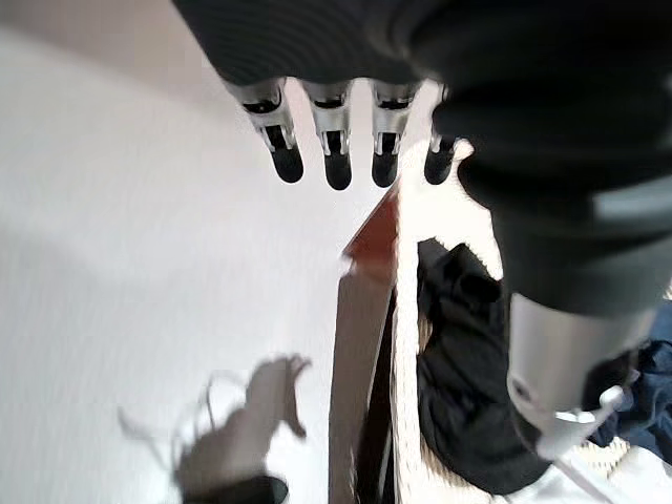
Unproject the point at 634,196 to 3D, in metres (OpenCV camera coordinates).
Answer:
(0.043, -0.011, 0.048)

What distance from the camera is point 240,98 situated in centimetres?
10.4

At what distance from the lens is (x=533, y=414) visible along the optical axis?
0.086 m

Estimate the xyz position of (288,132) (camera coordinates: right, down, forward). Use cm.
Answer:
(-2.4, -6.0, 14.2)

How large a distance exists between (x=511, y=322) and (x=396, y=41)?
0.063 meters

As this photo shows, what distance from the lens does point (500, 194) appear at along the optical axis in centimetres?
5.9

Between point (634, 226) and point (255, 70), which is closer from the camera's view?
point (634, 226)

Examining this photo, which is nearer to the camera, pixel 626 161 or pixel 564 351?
pixel 626 161

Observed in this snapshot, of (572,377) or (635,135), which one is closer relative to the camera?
(635,135)

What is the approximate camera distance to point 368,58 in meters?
0.069

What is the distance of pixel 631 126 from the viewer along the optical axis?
44 millimetres

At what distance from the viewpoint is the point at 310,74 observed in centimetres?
7.6

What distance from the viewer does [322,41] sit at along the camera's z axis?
66 mm

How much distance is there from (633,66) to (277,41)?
6.1 cm

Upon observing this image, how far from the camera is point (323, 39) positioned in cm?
6.5

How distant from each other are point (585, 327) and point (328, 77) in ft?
0.250

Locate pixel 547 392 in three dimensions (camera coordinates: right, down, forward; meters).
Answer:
(0.049, 0.029, 0.079)

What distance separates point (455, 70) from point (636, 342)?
0.206ft

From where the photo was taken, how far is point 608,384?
0.072 meters

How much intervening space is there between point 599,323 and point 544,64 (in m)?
0.047
